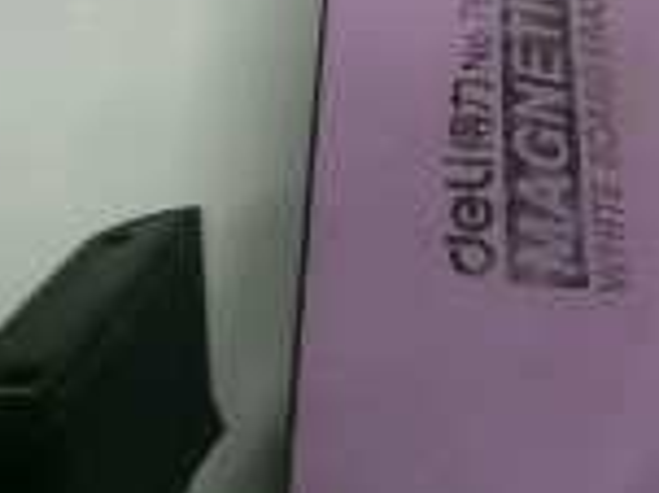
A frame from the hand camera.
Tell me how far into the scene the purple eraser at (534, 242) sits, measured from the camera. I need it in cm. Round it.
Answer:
Looks like 9 cm.
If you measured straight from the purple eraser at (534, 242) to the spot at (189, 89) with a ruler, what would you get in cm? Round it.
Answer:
I'd say 7 cm.
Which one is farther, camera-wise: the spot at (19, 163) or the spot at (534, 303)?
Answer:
My answer is the spot at (19, 163).
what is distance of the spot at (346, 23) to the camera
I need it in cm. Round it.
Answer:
Roughly 10 cm from the viewpoint.
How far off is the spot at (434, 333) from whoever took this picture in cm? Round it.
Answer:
About 8 cm.
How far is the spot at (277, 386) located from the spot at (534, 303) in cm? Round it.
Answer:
That's roughly 5 cm.
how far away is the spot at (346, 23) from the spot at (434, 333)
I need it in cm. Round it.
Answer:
It's about 4 cm.
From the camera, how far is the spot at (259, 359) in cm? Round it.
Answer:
Its depth is about 12 cm.
